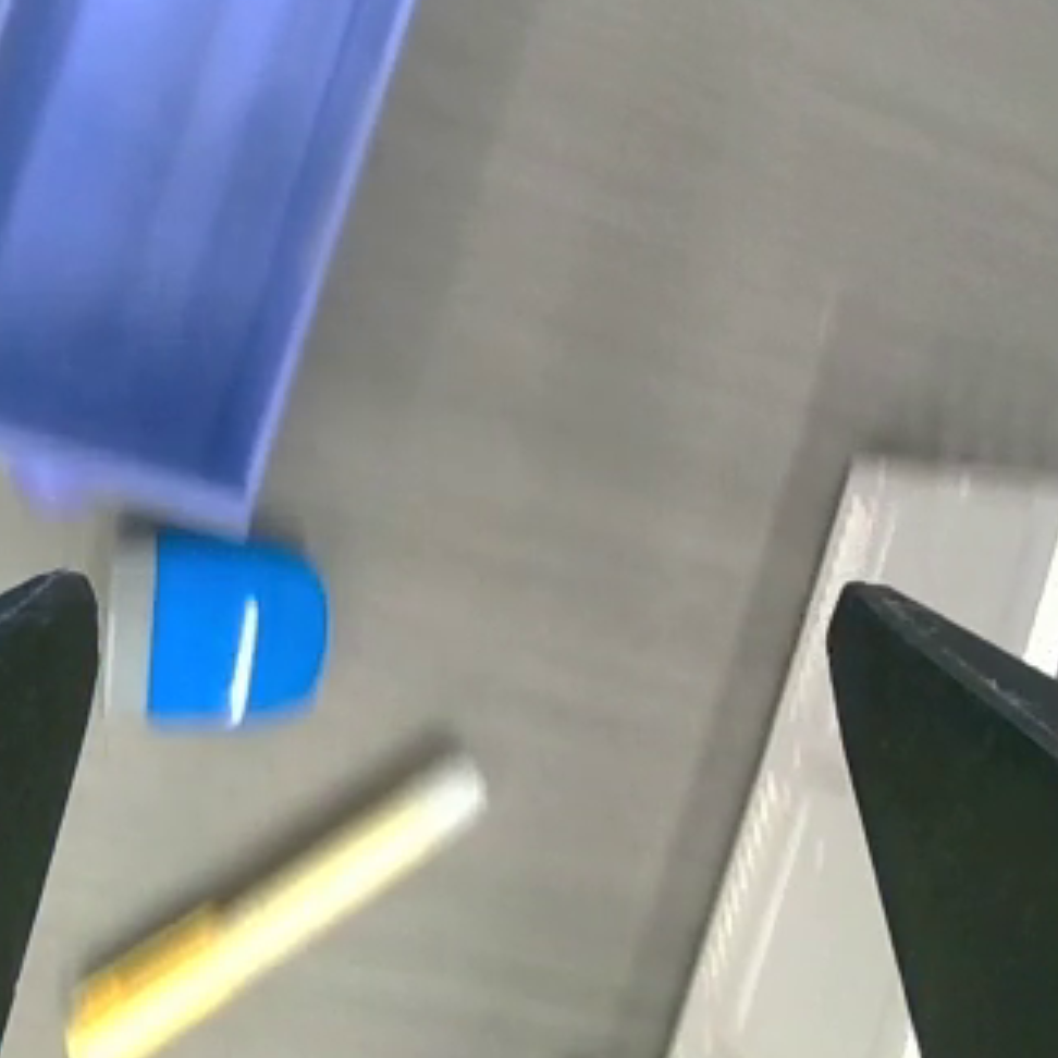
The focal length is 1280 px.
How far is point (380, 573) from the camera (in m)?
0.334
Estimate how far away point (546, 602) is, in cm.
34.6
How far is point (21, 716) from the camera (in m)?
0.126
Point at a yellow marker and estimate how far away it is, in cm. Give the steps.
Pixel: (171, 981)
Edge pixels: (71, 1050), (476, 770)
Size in pixels = √((476 - 71)² + (1050 - 770)²) = 492 px
Real size ≈ 11.7 cm
Distance = focal length × real size / size in pixels = 1280 × 11.7 / 492 = 30.4 cm
